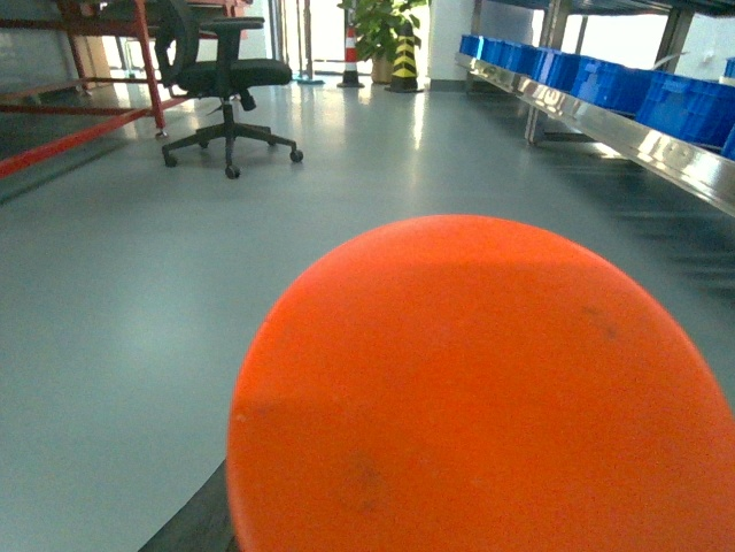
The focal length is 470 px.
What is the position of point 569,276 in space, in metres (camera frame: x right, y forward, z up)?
(0.035, 0.082, 0.001)

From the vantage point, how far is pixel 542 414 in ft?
0.22

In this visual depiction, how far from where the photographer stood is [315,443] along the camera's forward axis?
0.07 m

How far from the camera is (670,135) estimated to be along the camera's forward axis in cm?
135.4

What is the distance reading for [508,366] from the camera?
0.236ft

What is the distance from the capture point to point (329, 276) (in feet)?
0.28

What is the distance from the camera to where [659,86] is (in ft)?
4.62

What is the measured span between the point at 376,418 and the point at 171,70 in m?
2.25

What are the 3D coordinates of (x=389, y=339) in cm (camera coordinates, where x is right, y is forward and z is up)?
(0.2, 7.6, -0.9)

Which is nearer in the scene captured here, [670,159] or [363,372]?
[363,372]

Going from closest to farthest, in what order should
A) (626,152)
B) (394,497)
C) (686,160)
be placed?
(394,497), (686,160), (626,152)

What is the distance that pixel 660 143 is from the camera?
129.7cm

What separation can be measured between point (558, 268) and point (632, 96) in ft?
6.20

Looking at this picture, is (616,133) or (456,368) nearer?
(456,368)

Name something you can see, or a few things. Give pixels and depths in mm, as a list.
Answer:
- bins [598,79]: 1699 mm

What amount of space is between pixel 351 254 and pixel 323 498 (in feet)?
0.14

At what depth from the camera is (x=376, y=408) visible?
6.9 centimetres

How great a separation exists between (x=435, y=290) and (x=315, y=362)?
0.02 metres
